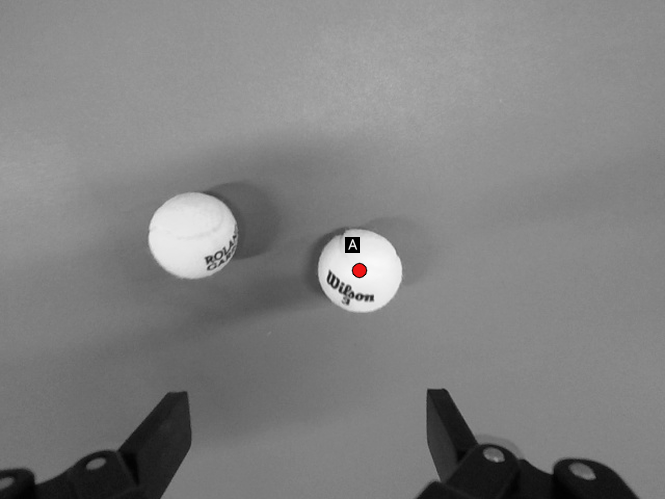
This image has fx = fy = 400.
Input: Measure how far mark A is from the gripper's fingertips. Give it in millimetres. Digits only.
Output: 150
